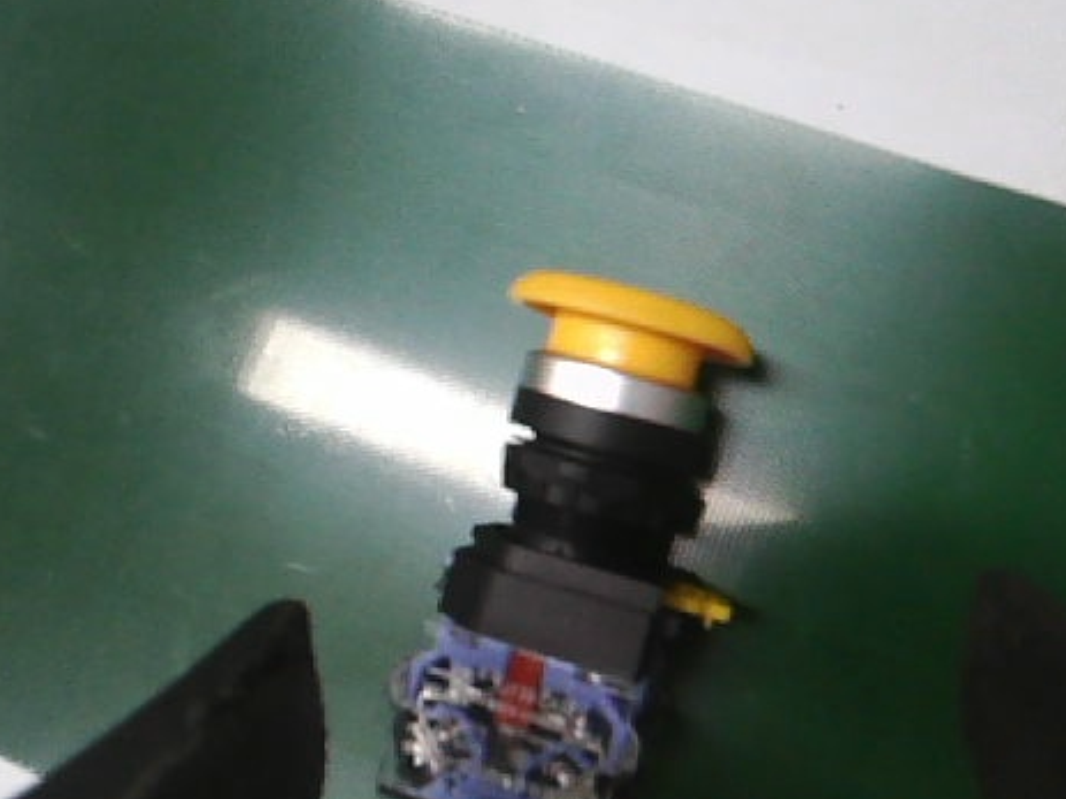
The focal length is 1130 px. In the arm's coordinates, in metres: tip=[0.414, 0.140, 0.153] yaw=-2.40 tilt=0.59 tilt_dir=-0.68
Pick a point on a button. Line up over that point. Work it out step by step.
Button: pixel (569, 576)
Going straight down, the gripper lands at: (702, 657)
Error right in the picture ~ -0.015 m
Error up in the picture ~ 0.011 m
Picture right, in the arm's axes = (cos(yaw), sin(yaw)) = (cos(-2.40), sin(-2.40)) = (-0.737, -0.675)
Picture up, in the arm's axes = (-sin(yaw), cos(yaw)) = (0.675, -0.737)
Move = error right * picture right + error up * picture up = -0.015 * (-0.737, -0.675) + 0.011 * (0.675, -0.737) = (0.018, 0.002) m
Goal = tip + move = (0.414, 0.140) + (0.018, 0.002) = (0.432, 0.142) m
Distance to move = sqrt(0.018**2 + 0.002**2) = 0.018 m
Lined up to begin with (within 0.02 m)? 0.018 < 0.02, so yes
